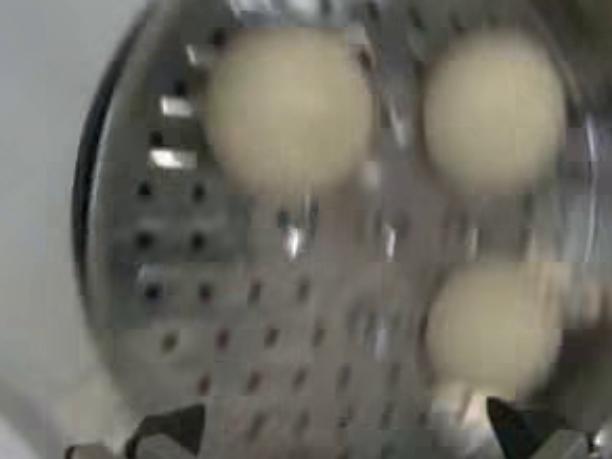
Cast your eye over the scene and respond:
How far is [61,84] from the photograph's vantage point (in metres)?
0.42

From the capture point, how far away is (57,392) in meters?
0.44

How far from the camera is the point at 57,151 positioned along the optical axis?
428mm

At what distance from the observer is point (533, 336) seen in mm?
348

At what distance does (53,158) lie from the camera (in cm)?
42.7

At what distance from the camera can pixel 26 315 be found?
0.43 metres

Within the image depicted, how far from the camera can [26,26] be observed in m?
0.42

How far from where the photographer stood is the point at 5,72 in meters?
0.41
